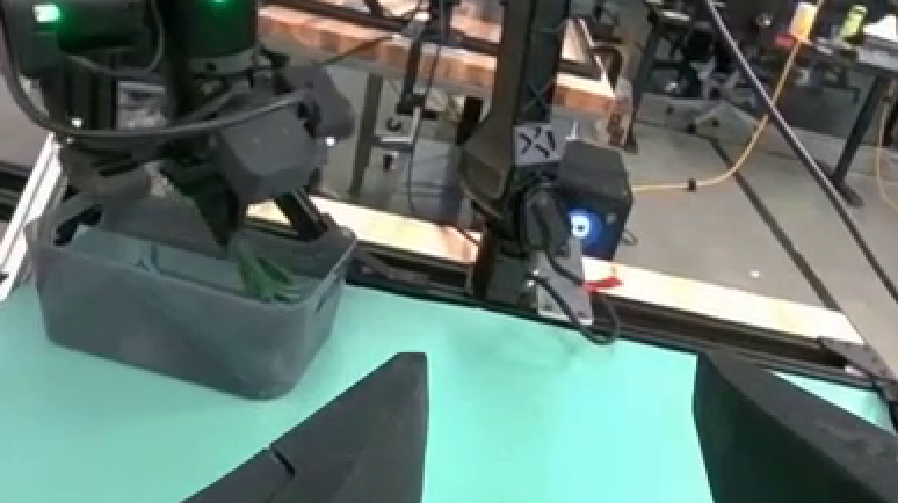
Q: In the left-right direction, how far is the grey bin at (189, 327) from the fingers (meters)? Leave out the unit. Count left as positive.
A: +0.211
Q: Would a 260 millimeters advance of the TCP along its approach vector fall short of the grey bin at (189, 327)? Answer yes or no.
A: Yes.
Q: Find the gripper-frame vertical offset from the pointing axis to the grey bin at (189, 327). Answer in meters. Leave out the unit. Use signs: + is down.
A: +0.149
